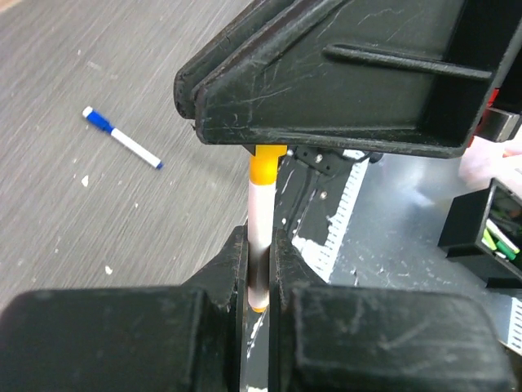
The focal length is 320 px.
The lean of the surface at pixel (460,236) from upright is 6 degrees.
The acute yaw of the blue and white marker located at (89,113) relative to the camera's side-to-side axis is 33 degrees.
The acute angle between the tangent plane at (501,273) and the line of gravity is 2 degrees.
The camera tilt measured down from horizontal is 66 degrees.
